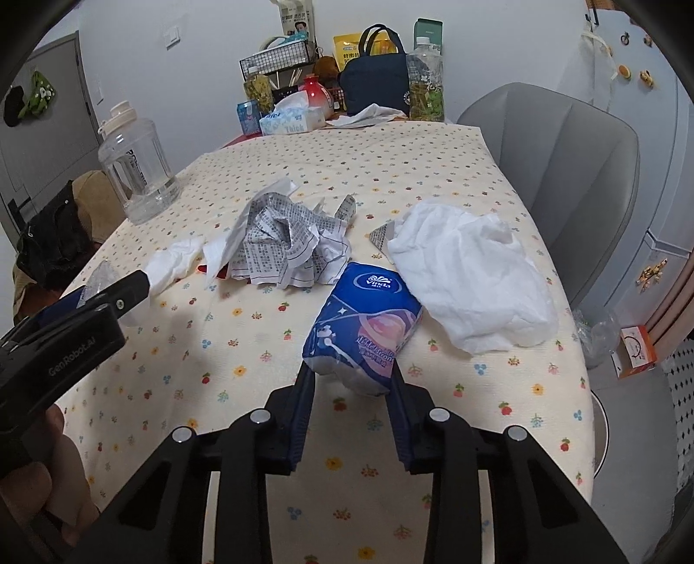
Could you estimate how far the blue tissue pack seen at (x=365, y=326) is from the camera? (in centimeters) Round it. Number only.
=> 11
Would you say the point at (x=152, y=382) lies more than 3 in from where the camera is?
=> Yes.
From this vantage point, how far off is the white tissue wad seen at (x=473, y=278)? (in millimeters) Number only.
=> 128
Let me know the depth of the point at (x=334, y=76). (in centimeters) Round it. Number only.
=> 70
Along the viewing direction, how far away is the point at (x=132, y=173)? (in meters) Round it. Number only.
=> 0.30
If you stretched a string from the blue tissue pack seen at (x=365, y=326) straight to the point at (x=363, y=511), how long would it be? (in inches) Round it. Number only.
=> 3
